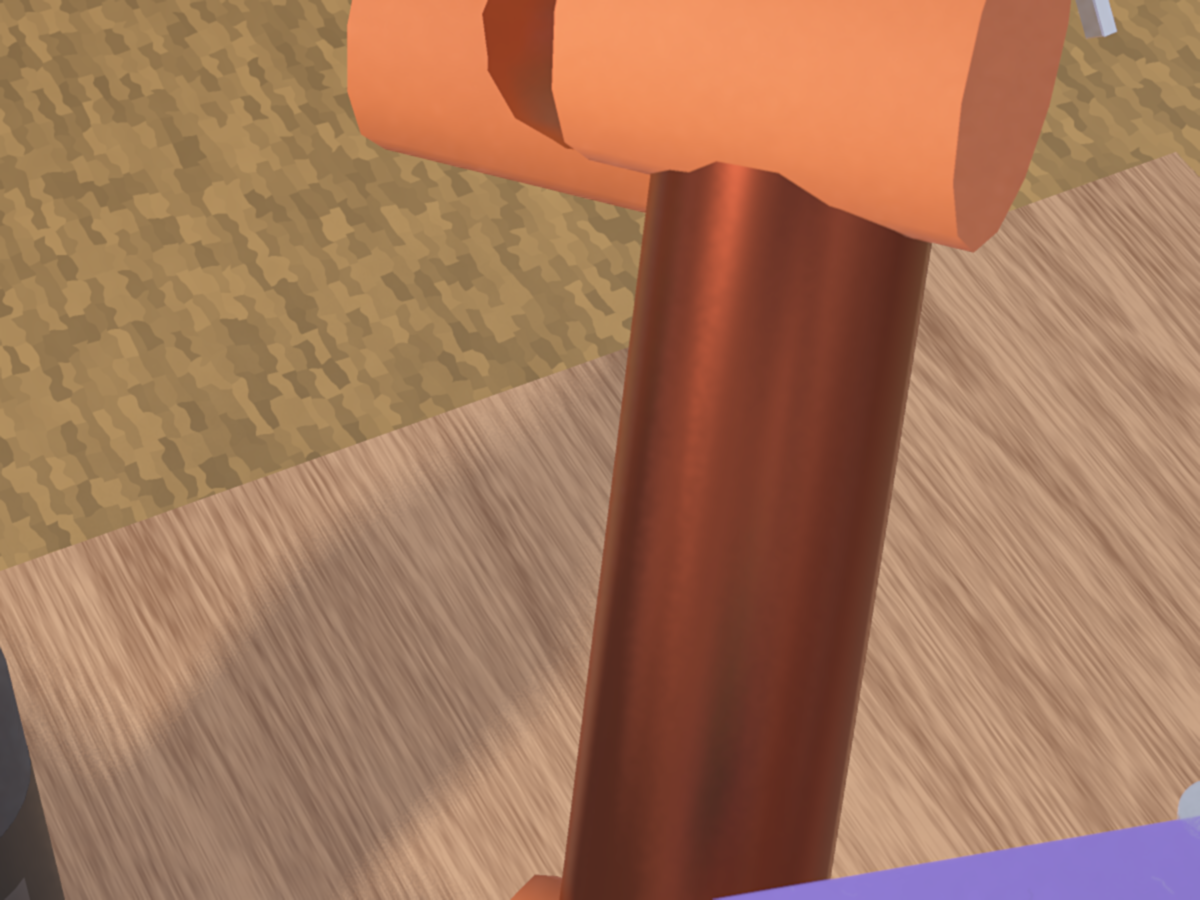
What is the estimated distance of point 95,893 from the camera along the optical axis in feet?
3.77

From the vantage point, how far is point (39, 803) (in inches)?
39.47

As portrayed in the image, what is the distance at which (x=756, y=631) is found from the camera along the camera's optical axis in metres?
0.81

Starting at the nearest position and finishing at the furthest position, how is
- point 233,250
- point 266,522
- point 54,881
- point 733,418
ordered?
point 733,418 < point 54,881 < point 266,522 < point 233,250

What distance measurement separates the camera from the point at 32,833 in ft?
3.26

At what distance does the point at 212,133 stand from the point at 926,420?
168.9cm

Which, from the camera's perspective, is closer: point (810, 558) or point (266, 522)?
point (810, 558)

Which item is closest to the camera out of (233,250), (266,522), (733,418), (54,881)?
(733,418)

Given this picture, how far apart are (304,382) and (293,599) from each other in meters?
1.46

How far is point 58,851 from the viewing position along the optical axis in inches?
45.79

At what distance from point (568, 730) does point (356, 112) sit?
0.31m

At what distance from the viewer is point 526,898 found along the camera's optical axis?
2.915 feet

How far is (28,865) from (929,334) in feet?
1.50

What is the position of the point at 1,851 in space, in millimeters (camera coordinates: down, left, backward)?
(110, 164, -977)

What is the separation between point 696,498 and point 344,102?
2.15 m

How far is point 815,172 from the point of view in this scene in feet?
2.49

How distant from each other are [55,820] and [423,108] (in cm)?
34.5

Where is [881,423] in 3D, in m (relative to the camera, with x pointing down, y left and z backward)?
(-0.006, -0.063, -0.801)

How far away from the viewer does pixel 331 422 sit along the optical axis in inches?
104.49

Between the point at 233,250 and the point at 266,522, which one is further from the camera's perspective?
the point at 233,250

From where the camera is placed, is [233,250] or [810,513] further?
[233,250]

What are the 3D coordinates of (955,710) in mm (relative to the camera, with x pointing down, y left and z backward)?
(87, -118, -1188)

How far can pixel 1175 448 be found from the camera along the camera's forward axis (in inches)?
50.00
